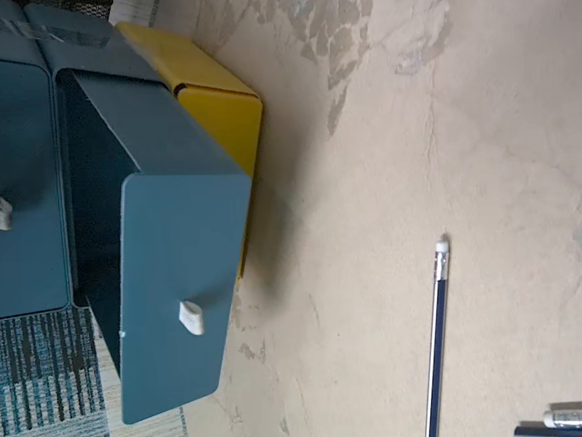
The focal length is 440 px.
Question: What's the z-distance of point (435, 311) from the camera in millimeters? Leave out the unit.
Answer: 236

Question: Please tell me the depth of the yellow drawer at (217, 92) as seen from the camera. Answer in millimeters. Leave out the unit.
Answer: 385

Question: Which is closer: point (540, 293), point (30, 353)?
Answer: point (540, 293)

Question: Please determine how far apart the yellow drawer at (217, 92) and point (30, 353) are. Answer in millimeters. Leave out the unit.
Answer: 591

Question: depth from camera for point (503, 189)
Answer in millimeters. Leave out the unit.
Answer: 201

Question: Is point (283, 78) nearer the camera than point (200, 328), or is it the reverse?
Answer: point (200, 328)

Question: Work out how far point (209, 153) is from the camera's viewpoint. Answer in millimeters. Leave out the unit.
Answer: 293

